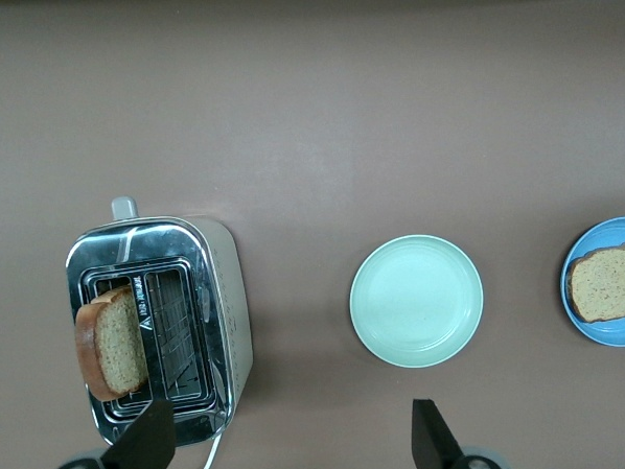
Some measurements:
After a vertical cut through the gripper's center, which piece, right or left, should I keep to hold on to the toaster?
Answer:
Left.
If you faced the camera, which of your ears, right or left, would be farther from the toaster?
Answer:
Left.
